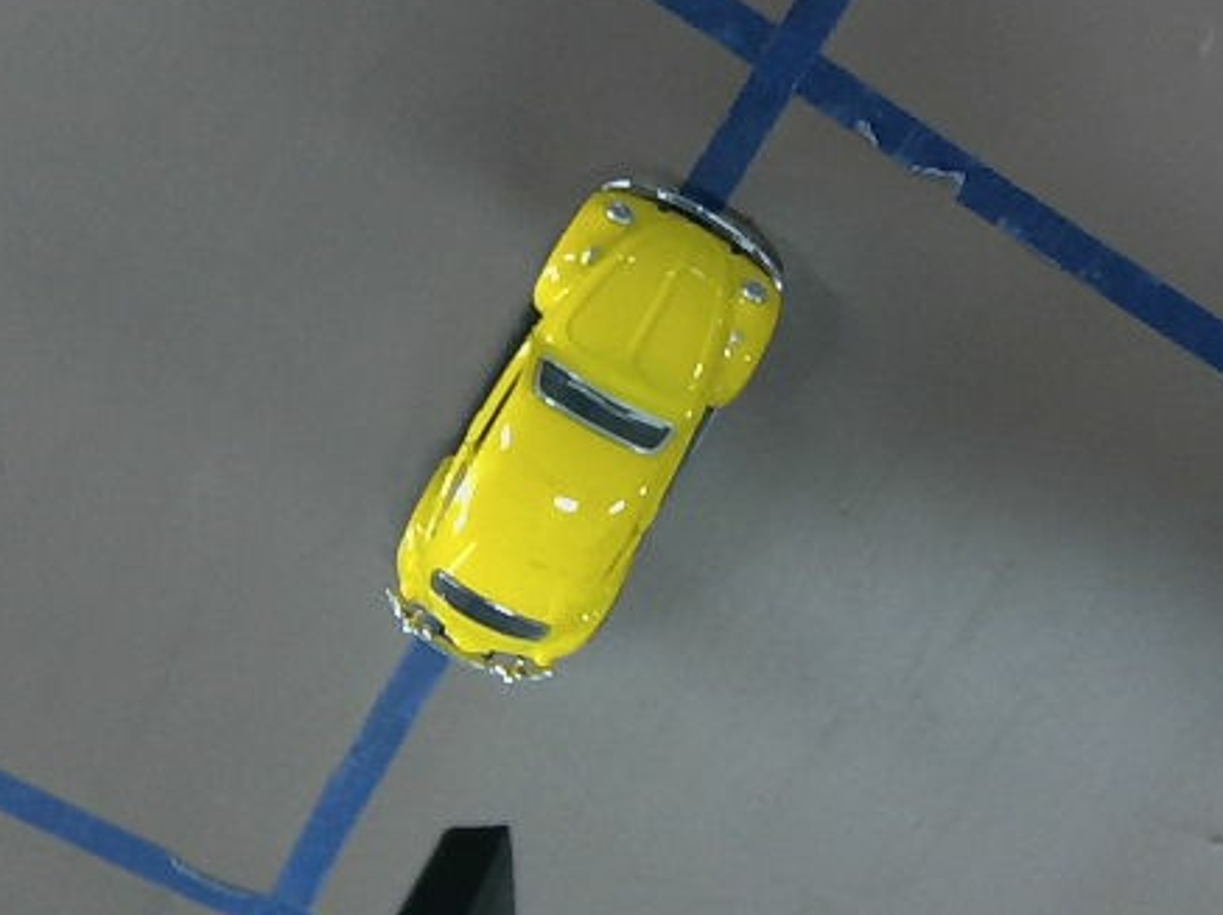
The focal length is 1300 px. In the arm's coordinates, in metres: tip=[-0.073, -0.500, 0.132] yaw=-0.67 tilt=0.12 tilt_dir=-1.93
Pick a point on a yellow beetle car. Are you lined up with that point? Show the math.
Yellow beetle car: at (591, 432)
Where the gripper would land: (833, 499)
Offset right in the picture ≈ -0.049 m
Offset up in the picture ≈ 0.029 m
Picture right, in the arm's axes = (cos(yaw), sin(yaw)) = (cos(-0.67), sin(-0.67)) = (0.784, -0.621)
Picture up, in the arm's axes = (-sin(yaw), cos(yaw)) = (0.621, 0.784)
Move = offset right × picture right + offset up × picture up = -0.049 × (0.784, -0.621) + 0.029 × (0.621, 0.784) = (-0.020, 0.053) m
New position = tip + move = (-0.073, -0.500) + (-0.020, 0.053) = (-0.093, -0.447) m
Length of the move = √((-0.020)² + 0.053²) = 0.057 m
Lined up (within 0.02 m)? 0.057 ≥ 0.02, so no
